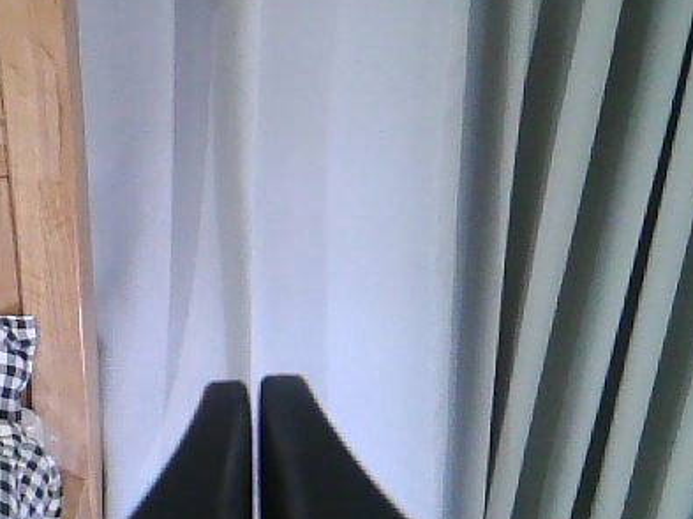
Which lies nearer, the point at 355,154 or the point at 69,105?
the point at 69,105

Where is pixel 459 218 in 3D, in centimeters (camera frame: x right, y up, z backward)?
(12.5, 4.7, -99.3)

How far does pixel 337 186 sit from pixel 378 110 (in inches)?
3.60

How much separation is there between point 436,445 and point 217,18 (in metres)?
0.55

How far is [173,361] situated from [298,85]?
0.35 metres

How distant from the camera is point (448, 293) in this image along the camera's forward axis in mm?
986

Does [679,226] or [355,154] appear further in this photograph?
[679,226]

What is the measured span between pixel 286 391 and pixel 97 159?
0.84 m

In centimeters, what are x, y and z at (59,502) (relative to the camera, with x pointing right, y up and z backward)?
(-27.9, -23.7, -84.0)

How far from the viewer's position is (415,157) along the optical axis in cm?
93.3

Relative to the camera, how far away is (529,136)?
3.466ft

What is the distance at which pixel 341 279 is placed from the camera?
3.191ft

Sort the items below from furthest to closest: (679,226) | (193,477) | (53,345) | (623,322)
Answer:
(623,322)
(679,226)
(53,345)
(193,477)

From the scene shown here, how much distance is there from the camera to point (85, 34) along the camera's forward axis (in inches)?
33.88

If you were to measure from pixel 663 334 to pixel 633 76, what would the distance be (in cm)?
33.3

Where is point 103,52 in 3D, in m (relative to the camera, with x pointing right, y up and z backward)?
(-0.250, 0.214, -0.875)

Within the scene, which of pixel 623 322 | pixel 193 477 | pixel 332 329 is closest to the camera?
pixel 193 477

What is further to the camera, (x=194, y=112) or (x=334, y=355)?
(x=334, y=355)

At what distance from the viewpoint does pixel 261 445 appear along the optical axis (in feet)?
0.33

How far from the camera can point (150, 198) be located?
0.94 m

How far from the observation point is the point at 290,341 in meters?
0.96

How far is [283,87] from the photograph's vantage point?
0.87m

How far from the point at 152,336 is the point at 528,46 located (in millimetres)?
525
